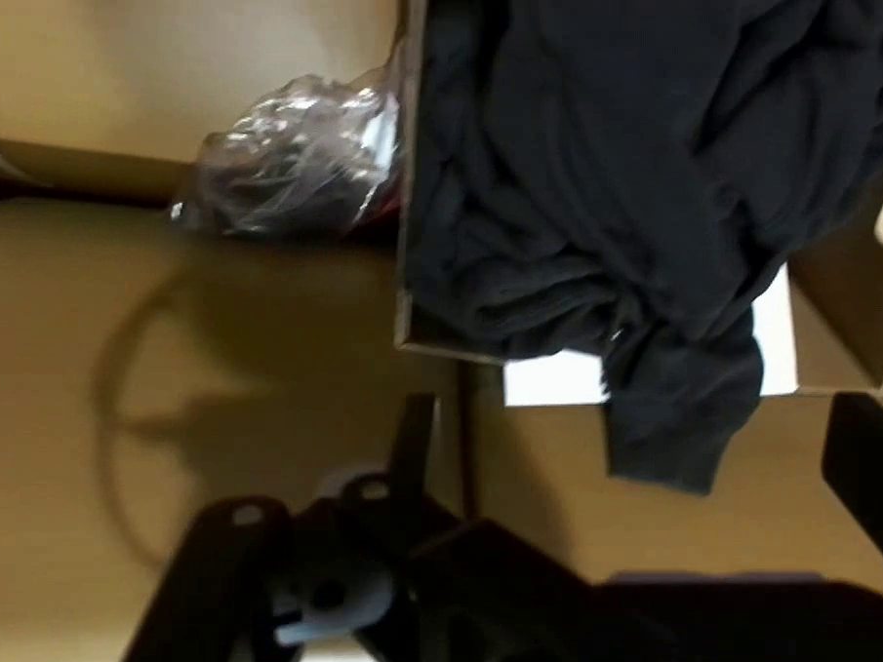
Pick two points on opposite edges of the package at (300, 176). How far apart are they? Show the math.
Real size ~ 13.6 cm
Opposite edges: (272, 93), (322, 239)
Apparent size = sqrt((322 - 272)**2 + (239 - 93)**2) = 154 px
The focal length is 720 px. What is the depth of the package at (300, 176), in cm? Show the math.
Depth = focal length * real size / apparent size = 720 * 13.6 / 154 = 63.6 cm
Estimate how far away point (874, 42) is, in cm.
40.1
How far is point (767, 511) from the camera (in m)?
0.54
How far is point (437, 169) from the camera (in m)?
0.47
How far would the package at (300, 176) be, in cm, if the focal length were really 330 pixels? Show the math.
Depth = focal length * real size / apparent size = 330 * 13.6 / 154 = 29.1 cm
